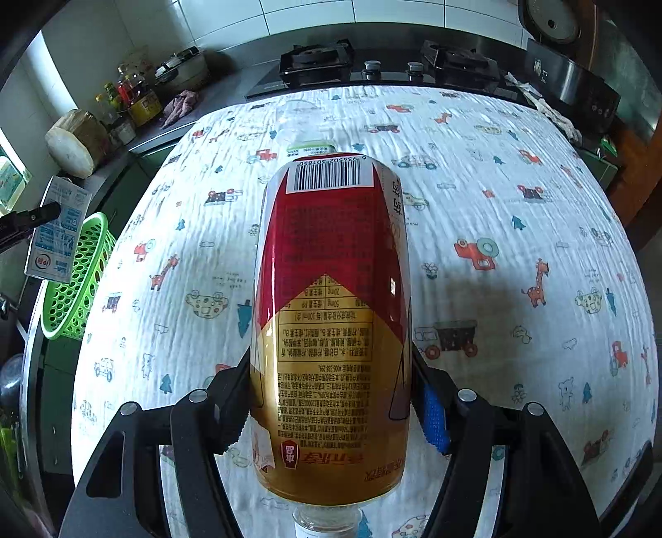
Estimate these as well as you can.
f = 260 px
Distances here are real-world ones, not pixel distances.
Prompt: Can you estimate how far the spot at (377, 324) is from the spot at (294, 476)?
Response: ~0.059 m.

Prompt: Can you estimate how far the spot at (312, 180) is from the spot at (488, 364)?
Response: ~0.172 m.

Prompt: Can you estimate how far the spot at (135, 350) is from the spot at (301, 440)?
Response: ~0.241 m.

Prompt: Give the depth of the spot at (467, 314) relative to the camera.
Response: ~0.175 m.

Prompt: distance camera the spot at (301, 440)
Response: ~0.069 m.

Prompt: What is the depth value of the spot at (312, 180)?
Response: ~0.090 m.

